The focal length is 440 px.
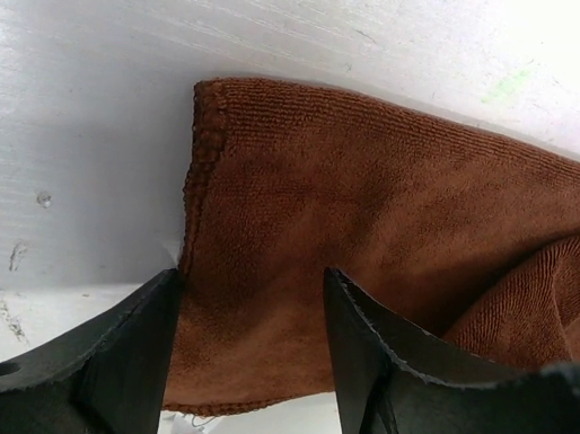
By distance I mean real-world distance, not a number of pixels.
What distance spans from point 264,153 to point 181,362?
0.090 metres

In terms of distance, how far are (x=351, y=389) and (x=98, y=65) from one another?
0.320 ft

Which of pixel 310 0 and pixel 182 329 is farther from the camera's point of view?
pixel 182 329

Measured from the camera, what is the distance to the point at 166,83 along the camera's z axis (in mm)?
112

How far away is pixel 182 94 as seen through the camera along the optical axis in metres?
0.115

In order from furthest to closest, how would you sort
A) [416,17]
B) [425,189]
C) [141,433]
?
[425,189] → [416,17] → [141,433]

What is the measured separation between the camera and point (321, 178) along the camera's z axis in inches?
5.51

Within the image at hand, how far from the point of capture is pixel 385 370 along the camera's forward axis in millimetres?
74

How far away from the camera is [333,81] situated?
0.415ft

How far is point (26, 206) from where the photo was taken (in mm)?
120

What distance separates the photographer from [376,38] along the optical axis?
12.2cm

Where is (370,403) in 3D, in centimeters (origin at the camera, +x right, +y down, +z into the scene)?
(1.5, 3.5, 8.5)

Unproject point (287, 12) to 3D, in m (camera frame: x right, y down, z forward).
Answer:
(-0.001, -0.052, 0.110)

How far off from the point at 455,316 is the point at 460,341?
0.076 ft

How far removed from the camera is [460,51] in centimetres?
13.4

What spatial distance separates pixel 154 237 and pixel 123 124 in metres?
0.040

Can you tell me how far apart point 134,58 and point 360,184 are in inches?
3.12

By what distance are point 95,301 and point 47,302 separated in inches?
0.57

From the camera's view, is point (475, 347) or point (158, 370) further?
point (475, 347)

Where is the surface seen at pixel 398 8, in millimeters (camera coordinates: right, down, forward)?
(30, -57, 119)

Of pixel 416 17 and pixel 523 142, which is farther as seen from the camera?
pixel 523 142

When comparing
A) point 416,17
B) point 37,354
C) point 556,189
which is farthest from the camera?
point 556,189

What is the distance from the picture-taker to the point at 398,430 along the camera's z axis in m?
0.067
